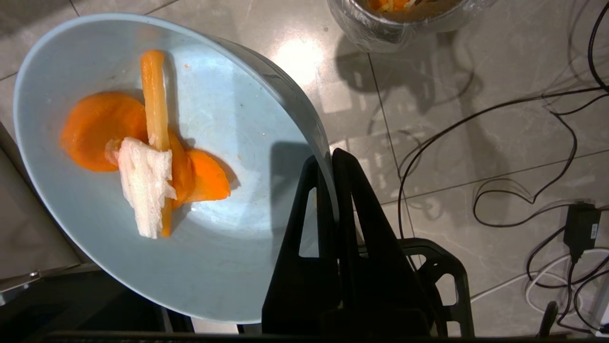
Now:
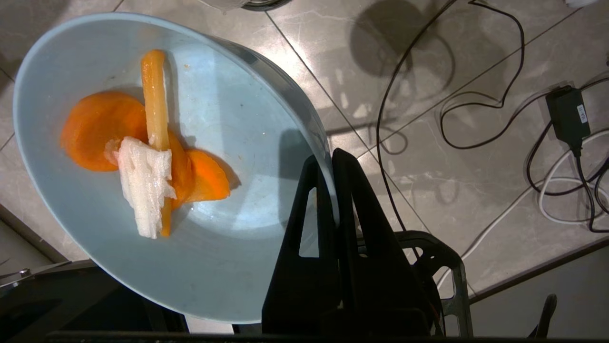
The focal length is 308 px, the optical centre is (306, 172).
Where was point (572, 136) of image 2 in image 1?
[578, 245]
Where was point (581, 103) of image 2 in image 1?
[597, 222]
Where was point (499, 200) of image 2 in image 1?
[495, 276]
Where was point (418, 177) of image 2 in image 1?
[435, 236]
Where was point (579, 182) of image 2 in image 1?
[565, 282]
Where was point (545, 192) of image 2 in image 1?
[536, 282]
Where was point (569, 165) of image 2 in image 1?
[563, 266]
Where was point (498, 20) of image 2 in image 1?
[560, 130]
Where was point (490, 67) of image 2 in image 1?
[537, 166]
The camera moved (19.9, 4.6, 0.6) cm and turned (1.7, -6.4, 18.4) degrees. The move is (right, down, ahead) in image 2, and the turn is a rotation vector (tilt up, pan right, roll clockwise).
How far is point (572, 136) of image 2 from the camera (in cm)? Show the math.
In image 1: (578, 245)
Lens distortion: small
Without the rotation = (578, 245) rotated by (-1.7, 6.4, -18.4) degrees = (659, 157)
Shift in x = 659 - 572 = 87 px
Pixels from centre = 659 - 306 = 353 px
Depth = (focal length * move right - pixels from centre * move ahead) / shift = (308 * 19.9 - 353 * 0.6) / 87 = (6129.2 - 211.8) / 87 = 5917.4 / 87 = 68.0 cm
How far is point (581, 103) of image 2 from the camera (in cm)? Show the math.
In image 1: (597, 222)
Lens distortion: small
Without the rotation = (597, 222) rotated by (-1.7, 6.4, -18.4) degrees = (673, 126)
Shift in x = 673 - 581 = 92 px
Pixels from centre = 673 - 306 = 367 px
Depth = (focal length * move right - pixels from centre * move ahead) / shift = (308 * 19.9 - 367 * 0.6) / 92 = (6129.2 - 220.2) / 92 = 5909 / 92 = 64.2 cm
